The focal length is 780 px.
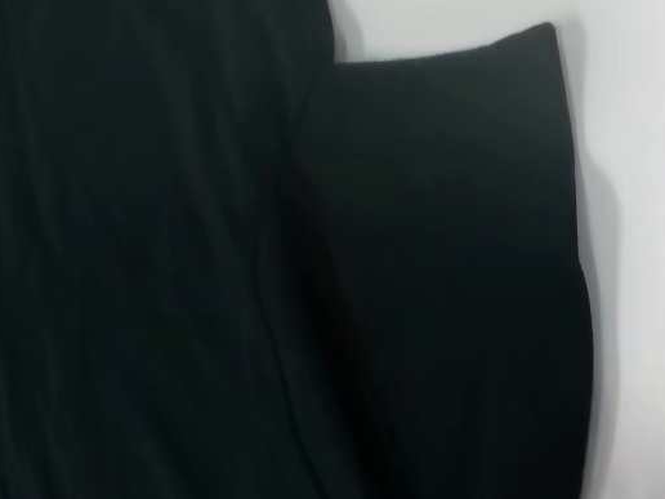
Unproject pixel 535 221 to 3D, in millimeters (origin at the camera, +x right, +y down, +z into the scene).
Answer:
(58, -8, 225)

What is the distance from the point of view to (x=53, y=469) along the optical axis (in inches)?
13.08

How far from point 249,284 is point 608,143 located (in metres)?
0.133

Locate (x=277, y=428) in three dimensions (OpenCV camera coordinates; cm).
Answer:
(-1.9, 6.1, 26.7)

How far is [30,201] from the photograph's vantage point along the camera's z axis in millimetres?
376

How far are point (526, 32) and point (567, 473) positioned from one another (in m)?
0.128

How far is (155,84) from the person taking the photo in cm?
33.6

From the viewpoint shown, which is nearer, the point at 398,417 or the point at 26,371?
the point at 398,417

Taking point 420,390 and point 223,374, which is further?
point 223,374

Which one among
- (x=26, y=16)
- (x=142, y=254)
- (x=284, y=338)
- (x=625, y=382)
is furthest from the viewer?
(x=26, y=16)

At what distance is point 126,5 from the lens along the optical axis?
357 mm

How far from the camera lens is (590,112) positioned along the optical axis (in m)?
0.222

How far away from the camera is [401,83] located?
261 mm

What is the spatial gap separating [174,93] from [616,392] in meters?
0.212

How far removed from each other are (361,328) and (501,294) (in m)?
0.049

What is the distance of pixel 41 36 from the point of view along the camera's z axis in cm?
39.4

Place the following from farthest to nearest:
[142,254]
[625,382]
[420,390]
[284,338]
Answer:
[142,254], [284,338], [420,390], [625,382]

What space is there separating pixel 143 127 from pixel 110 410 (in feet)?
0.393

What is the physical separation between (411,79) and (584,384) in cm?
11.2

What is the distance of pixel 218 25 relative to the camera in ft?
1.047

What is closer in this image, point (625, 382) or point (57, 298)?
point (625, 382)

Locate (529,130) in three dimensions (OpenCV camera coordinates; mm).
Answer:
(58, -35, 231)

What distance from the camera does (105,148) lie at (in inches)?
13.76
